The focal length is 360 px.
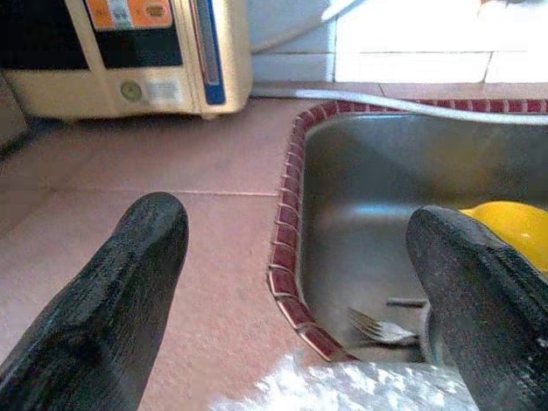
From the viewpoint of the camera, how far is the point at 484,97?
16.32 inches

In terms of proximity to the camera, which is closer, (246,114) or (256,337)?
(256,337)

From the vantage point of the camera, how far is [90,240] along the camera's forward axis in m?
0.23

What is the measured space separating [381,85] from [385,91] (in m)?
0.02

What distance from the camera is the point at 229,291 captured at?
0.630 feet

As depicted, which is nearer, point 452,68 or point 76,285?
point 76,285

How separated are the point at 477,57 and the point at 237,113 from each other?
1.031 feet

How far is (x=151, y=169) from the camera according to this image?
0.980 feet

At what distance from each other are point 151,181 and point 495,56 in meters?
0.44

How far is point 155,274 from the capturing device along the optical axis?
7.7 centimetres

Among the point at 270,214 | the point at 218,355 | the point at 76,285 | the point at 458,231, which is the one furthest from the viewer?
the point at 270,214

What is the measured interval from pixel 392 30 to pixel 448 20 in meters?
0.07

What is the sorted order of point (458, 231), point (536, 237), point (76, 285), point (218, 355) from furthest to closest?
1. point (536, 237)
2. point (218, 355)
3. point (458, 231)
4. point (76, 285)

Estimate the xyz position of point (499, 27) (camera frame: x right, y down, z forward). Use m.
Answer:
(0.273, -0.216, 0.418)

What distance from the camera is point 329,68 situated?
0.46 metres

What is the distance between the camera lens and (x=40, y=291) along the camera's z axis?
0.636 ft

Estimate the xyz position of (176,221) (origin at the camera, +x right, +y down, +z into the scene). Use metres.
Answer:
(-0.025, 0.004, 0.091)

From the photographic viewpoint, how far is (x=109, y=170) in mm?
298

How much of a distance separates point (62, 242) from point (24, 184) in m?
0.10

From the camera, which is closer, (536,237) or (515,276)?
(515,276)

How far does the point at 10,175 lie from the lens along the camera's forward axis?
0.980 ft

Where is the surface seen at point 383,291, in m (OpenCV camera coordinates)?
(0.119, 0.093, 0.379)

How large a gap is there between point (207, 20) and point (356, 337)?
315 mm
